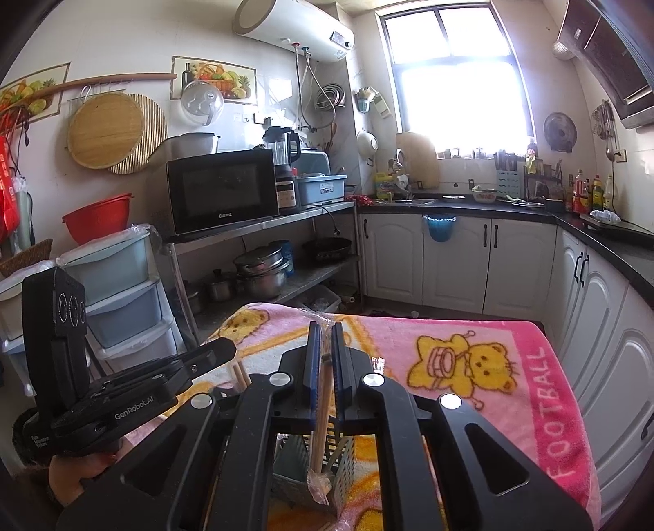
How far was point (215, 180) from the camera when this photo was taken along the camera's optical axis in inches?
29.63

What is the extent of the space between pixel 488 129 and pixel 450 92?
0.434 m

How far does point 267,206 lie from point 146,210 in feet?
1.887

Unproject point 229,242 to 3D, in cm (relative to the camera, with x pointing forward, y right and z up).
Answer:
(126.3, -50.7, 14.3)

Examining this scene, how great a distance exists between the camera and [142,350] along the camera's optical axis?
64.1cm

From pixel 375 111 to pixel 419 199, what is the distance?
858 mm

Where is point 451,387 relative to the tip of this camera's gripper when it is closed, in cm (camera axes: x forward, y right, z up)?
(21.4, 20.9, -16.0)

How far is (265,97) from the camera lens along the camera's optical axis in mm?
1298

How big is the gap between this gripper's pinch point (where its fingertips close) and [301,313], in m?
0.544

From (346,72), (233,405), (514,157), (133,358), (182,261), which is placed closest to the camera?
(233,405)

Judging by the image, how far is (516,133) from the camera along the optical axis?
1252 millimetres

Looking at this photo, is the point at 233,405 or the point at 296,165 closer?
the point at 233,405

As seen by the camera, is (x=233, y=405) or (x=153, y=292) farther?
(x=153, y=292)

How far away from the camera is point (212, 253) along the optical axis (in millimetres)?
1191

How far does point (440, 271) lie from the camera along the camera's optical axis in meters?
1.382

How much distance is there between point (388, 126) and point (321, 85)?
2.079ft

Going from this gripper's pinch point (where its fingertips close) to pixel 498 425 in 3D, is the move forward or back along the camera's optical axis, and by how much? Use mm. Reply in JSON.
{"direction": "forward", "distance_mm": 114}

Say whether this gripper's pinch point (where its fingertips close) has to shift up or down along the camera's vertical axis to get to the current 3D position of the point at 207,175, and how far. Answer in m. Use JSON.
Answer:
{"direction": "up", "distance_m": 0.350}

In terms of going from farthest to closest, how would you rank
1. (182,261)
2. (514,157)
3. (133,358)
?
(514,157) → (182,261) → (133,358)

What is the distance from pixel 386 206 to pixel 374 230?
0.179 meters

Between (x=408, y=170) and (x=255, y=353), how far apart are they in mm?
1733

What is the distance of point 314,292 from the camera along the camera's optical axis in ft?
4.628

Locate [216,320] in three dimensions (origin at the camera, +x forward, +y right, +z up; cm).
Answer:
(94.0, -43.9, -21.0)

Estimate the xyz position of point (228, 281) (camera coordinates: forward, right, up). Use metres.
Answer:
(1.107, -0.447, -0.059)

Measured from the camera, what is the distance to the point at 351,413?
2.70 inches

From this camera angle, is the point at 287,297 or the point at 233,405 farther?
the point at 287,297

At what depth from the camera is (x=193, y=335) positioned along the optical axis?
2.523 feet
